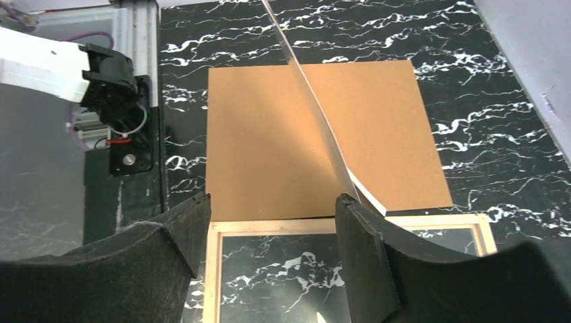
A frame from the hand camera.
[request] Distance of the surface at 291,180 relative to the surface at 62,165? Tell me briefly.
[reply] Somewhere around 39.0 cm.
[request] Distance of the surface at 223,140 relative to the surface at 248,225? Tell me briefly.
[reply] Somewhere around 15.7 cm.
[request] Distance of the surface at 512,223 relative to the surface at 510,100? Tell me briefly.
[reply] Somewhere around 25.0 cm.
